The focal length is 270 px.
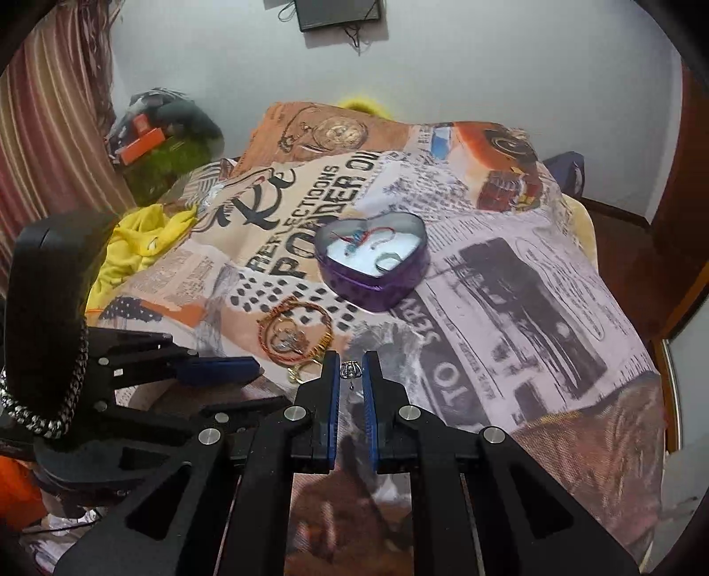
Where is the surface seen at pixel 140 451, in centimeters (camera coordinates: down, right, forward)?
(6.3, -8.2, 7.2)

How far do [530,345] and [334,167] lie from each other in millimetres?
346

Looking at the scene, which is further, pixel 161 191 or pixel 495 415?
pixel 161 191

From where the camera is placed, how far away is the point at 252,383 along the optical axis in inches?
7.06

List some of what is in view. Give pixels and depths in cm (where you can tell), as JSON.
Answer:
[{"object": "small silver ring", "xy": [350, 370]}, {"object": "heart tin", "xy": [372, 284], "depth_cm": 19.5}]

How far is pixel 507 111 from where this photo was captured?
975mm

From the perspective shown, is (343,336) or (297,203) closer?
(343,336)

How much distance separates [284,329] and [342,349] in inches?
2.07

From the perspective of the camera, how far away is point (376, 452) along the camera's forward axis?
6.9 centimetres

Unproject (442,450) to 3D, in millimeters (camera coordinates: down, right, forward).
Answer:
(43, 26, 62)

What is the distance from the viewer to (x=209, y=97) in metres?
1.22

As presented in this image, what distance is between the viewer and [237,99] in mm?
1234

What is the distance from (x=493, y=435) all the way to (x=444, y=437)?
16 millimetres

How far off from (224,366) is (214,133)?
5.936ft

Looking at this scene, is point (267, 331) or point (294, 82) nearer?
point (267, 331)

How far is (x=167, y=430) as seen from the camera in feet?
0.30

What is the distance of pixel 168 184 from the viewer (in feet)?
3.52

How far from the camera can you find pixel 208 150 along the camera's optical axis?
1519 mm
